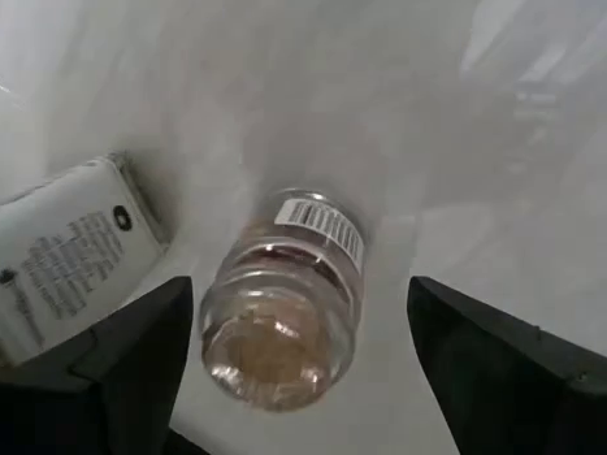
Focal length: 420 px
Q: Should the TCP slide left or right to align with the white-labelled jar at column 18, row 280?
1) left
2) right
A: 1) left
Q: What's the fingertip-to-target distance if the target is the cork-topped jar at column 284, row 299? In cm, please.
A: 1.8 cm
